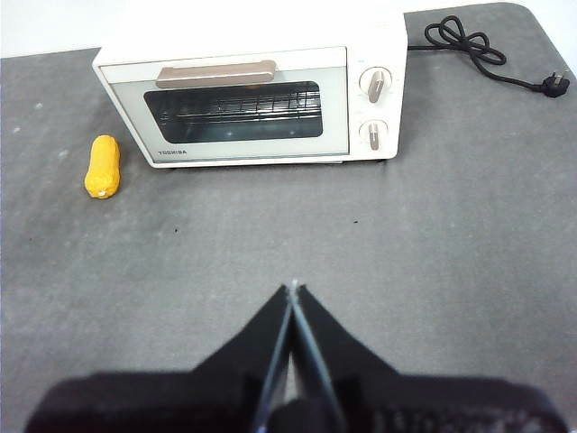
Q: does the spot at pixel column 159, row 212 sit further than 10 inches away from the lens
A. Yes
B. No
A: A. Yes
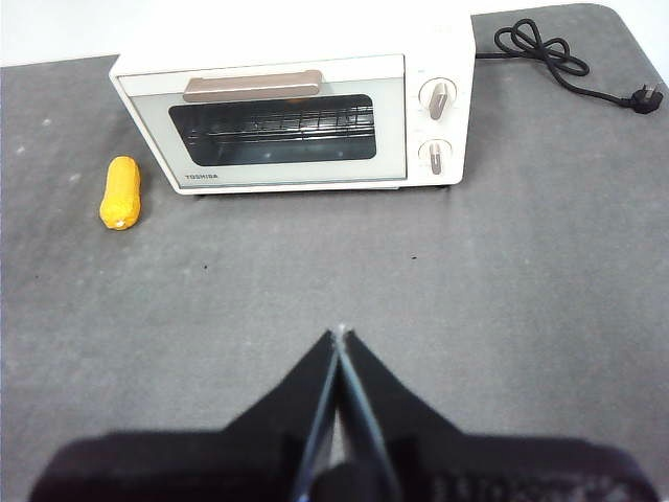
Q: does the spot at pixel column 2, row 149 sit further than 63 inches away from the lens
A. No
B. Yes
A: A. No
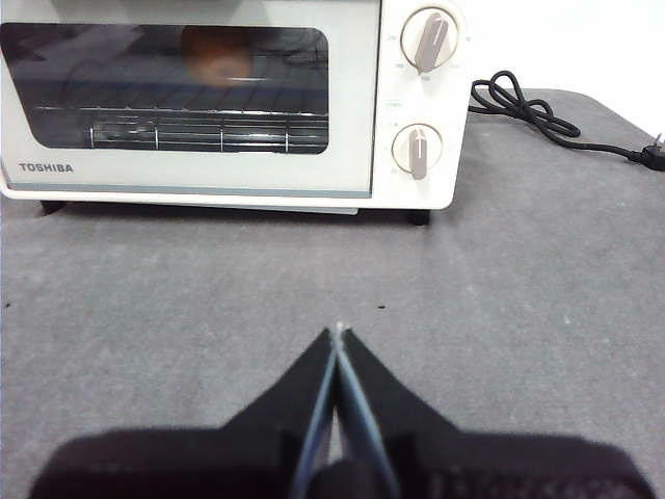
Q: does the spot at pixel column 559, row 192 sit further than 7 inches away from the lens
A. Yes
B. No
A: A. Yes
